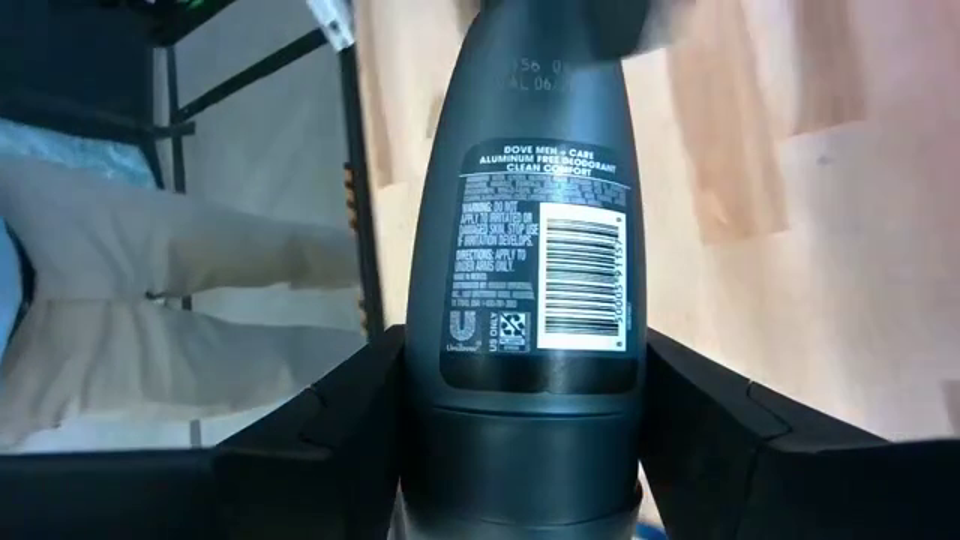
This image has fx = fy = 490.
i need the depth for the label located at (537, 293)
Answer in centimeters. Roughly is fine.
7 cm

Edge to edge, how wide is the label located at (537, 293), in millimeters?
28 mm

